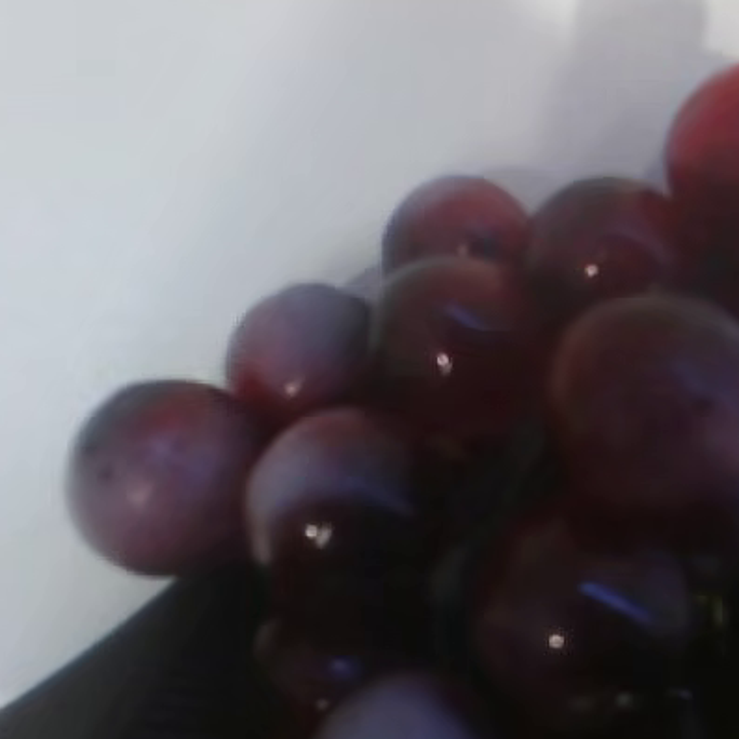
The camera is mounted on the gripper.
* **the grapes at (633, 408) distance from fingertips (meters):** 0.059
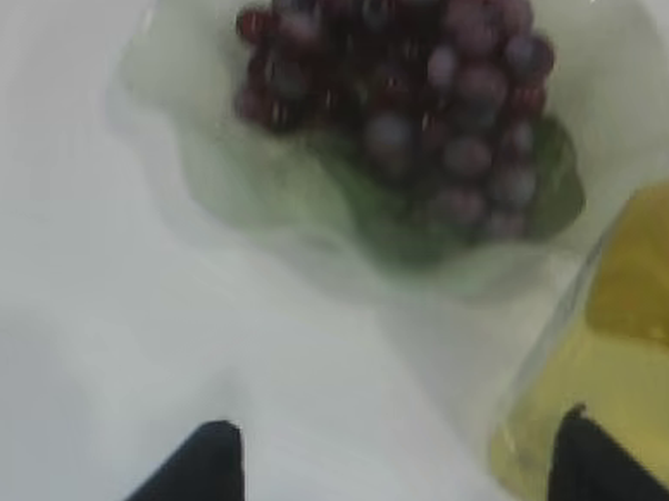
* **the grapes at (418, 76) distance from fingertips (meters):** 0.220
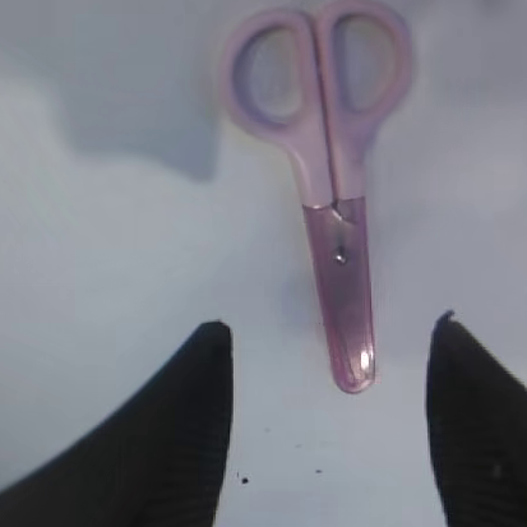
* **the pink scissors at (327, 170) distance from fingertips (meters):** 0.070
